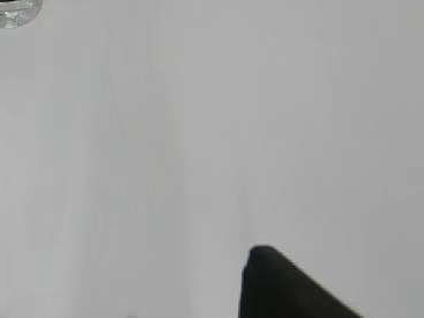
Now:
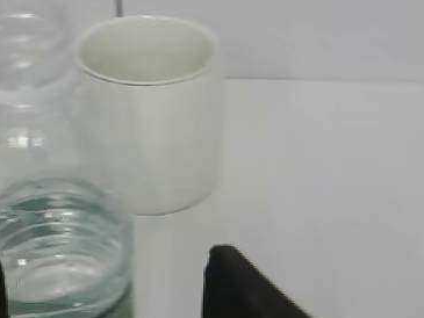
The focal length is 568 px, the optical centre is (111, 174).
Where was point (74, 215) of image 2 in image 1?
out of view
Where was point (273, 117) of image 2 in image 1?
out of view
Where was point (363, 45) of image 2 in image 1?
out of view
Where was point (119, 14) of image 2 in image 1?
out of view
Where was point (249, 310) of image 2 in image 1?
on the gripper
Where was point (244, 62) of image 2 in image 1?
out of view
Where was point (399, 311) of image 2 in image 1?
out of view
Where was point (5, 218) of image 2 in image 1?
out of view
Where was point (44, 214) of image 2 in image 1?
out of view
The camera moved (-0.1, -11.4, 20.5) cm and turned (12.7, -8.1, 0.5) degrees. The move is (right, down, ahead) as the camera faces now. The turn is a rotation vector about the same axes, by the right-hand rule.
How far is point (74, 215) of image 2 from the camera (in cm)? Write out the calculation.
Same point in image 1: out of view, so can't triangulate
Depth by eye ≈ 17.2 cm
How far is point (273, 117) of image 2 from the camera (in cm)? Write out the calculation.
Same point in image 1: out of view, so can't triangulate
Depth by eye ≈ 38.2 cm
